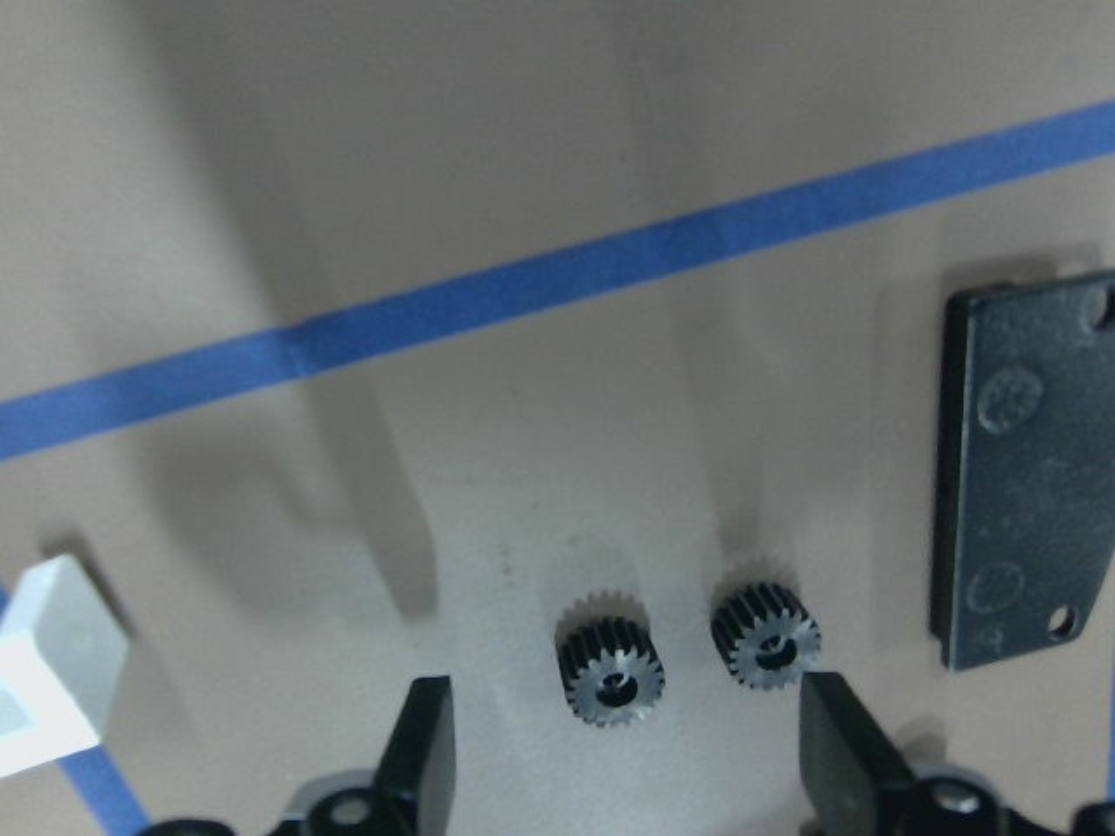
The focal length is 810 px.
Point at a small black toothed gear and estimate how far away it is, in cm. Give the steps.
Location: (763, 634)
Edges: (744, 590), (790, 683)
Size in pixels = sqrt((790 - 744)**2 + (683 - 590)**2) = 104 px
Real size ~ 2.3 cm
Depth = focal length * real size / size in pixels = 810 * 2.3 / 104 = 17.9 cm
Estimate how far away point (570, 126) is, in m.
0.137
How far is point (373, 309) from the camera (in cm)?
14.3
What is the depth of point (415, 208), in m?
0.138
